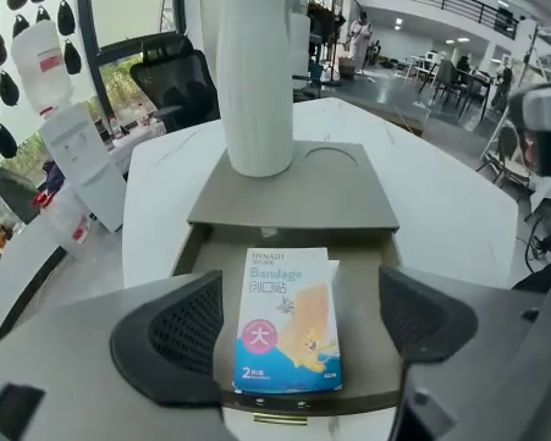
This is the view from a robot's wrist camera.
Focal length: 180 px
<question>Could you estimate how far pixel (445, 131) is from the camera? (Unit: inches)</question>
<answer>64.1 in</answer>
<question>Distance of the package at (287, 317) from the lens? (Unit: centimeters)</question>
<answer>16.6 cm</answer>
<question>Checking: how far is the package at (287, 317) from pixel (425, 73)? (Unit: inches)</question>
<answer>247.5 in</answer>
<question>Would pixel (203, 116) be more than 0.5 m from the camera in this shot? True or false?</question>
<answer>True</answer>
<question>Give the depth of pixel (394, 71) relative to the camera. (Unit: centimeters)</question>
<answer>370.5 cm</answer>
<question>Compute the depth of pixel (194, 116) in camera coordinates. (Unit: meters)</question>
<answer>1.065 m</answer>
